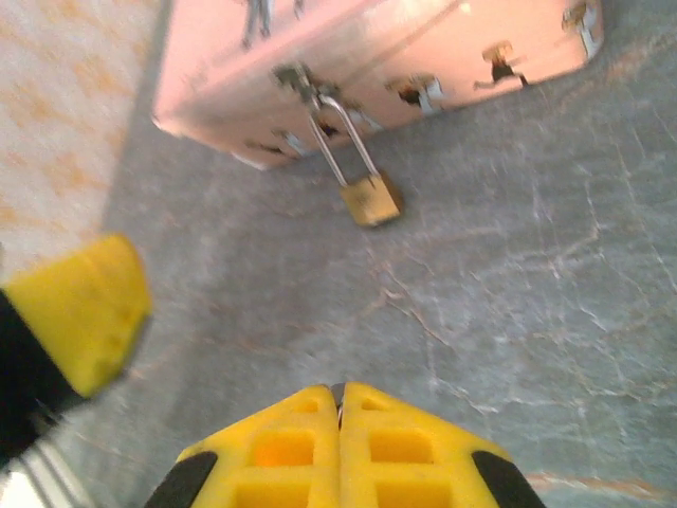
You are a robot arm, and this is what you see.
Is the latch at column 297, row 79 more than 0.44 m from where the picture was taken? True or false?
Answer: false
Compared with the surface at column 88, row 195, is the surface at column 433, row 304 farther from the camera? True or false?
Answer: false
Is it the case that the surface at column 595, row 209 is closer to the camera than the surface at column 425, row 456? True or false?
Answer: false
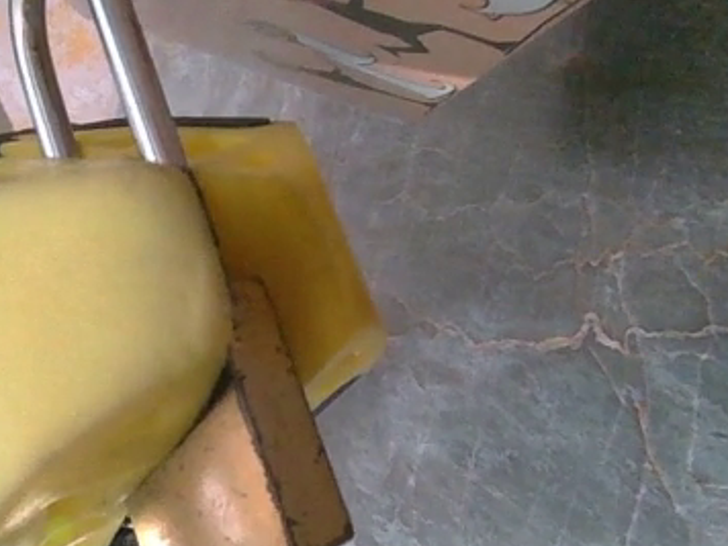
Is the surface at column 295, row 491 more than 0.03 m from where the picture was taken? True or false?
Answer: true
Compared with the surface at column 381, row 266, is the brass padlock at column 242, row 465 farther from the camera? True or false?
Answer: false
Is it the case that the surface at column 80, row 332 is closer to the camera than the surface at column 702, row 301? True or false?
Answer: true
